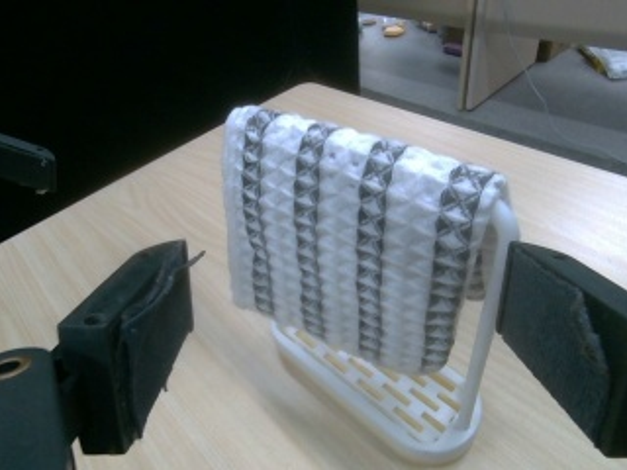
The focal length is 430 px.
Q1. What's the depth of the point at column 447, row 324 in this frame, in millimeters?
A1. 191 millimetres

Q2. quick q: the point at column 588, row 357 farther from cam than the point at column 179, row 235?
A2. no

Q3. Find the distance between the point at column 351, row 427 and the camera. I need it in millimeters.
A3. 286 millimetres

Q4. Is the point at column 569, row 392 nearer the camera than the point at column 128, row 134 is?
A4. yes

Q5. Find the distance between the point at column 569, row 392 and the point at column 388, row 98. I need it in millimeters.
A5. 1994 millimetres

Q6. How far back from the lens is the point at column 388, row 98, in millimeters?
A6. 1942 millimetres

